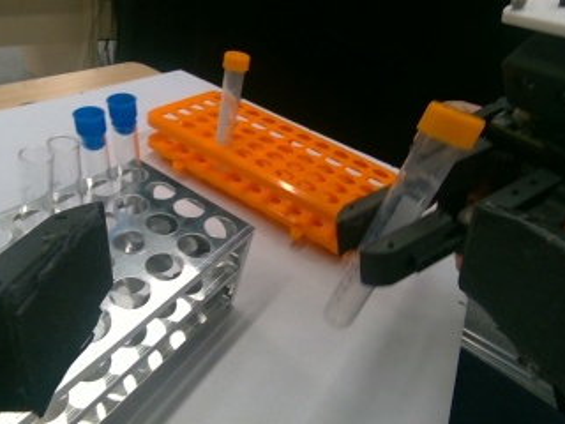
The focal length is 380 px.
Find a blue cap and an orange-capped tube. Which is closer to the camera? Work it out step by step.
Blue cap: at (87, 115), depth ≈ 19.9 cm
Orange-capped tube: at (235, 62), depth ≈ 31.4 cm
Compare the depths: 19.9 < 31.4
Answer: blue cap
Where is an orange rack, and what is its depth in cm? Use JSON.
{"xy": [283, 168], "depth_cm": 35.1}
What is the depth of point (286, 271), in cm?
31.9
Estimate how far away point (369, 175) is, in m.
0.375
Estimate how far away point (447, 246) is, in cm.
15.6
